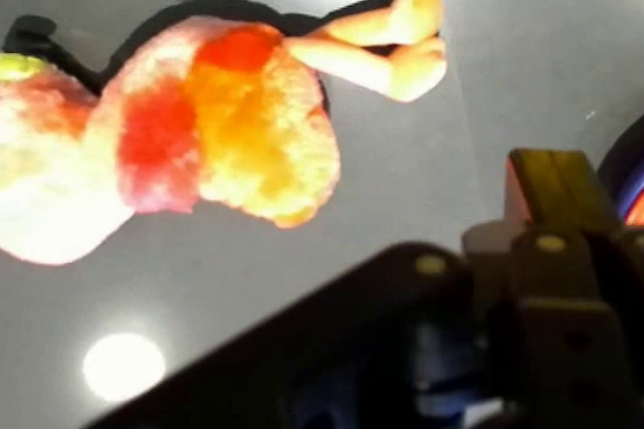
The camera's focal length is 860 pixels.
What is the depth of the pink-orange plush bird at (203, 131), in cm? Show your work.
Actual span ~ 8.1 cm
Opposite edges: (182, 22), (217, 201)
Span in the image = sqrt((217 - 182)**2 + (201 - 22)**2) = 182 px
Distance from the camera = focal length * actual span / span in the image = 860 * 8.1 / 182 = 38.3 cm
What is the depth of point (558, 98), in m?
0.440
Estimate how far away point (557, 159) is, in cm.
16.1
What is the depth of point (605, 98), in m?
0.442
